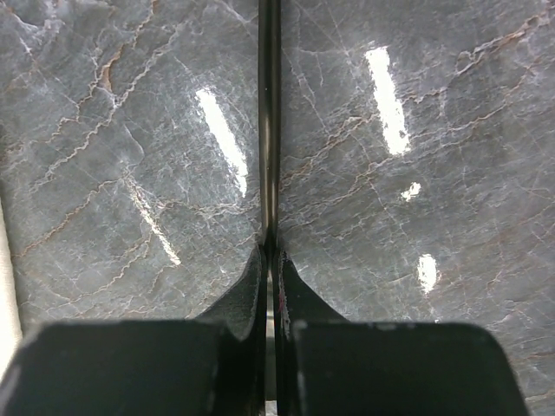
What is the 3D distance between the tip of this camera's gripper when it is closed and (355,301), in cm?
4.8

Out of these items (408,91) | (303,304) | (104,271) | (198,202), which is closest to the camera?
(303,304)

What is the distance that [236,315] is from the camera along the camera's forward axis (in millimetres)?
79

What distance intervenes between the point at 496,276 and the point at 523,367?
69 mm

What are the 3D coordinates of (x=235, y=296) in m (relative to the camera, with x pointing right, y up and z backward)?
(-0.011, -0.024, -0.092)

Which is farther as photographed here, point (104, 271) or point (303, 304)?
point (104, 271)

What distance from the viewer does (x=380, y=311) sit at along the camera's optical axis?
164mm

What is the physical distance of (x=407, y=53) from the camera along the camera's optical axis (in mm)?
106

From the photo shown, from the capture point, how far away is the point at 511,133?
0.379 feet

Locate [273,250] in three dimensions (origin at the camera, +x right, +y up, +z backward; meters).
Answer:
(-0.001, -0.018, -0.145)

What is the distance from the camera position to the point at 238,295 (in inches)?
3.67

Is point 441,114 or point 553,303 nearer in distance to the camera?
point 441,114

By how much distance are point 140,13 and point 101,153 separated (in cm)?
5.5

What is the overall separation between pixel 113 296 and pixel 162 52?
0.126 m

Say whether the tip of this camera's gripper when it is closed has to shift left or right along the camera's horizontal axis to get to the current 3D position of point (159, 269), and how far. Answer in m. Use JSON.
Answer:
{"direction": "left", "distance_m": 0.054}

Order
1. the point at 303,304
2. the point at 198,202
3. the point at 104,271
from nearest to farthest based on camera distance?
the point at 303,304 → the point at 198,202 → the point at 104,271

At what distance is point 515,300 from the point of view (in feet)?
0.501

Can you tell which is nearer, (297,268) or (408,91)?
(408,91)

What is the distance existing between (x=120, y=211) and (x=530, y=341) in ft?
0.671

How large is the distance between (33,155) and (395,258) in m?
0.157

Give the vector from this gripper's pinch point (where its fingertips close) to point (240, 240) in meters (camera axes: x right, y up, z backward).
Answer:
(-0.014, 0.007, 0.000)

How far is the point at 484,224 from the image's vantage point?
0.441ft

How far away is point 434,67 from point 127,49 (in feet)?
0.330

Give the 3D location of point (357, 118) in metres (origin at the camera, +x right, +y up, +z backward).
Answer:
(0.028, 0.031, -0.118)

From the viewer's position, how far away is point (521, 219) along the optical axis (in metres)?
0.132

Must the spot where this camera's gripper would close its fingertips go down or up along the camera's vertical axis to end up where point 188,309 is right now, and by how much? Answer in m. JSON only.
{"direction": "down", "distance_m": 0.031}

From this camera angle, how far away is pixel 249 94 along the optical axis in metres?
0.117
